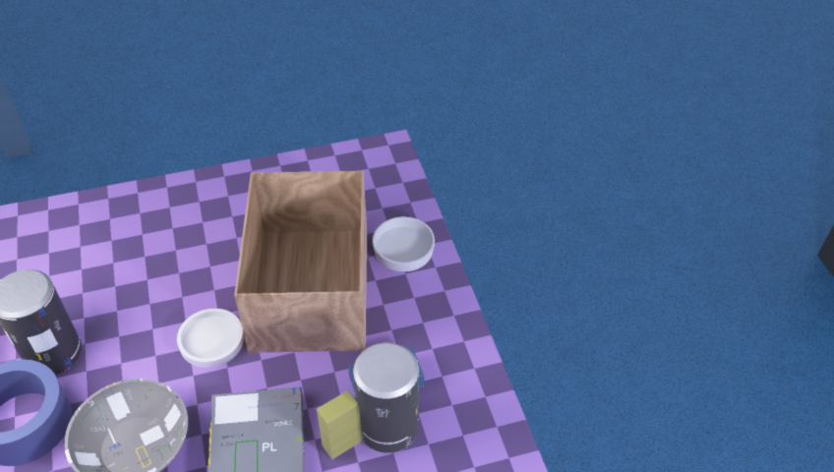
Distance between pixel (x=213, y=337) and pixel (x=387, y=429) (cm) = 26.6 cm
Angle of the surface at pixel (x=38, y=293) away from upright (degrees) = 89 deg
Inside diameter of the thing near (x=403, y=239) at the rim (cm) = 7.5 cm
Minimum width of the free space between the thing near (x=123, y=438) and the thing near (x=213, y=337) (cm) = 6.0 cm
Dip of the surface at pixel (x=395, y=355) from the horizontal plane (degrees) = 0 deg
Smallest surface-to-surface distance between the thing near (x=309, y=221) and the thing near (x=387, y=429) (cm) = 7.4 cm
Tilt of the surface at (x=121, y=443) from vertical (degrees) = 90 deg
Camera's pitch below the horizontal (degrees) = 49 deg
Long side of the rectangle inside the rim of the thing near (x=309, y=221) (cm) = 18.5 cm
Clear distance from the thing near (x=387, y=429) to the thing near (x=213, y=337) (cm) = 17.2 cm
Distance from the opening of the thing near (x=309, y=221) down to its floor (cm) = 10.9 cm
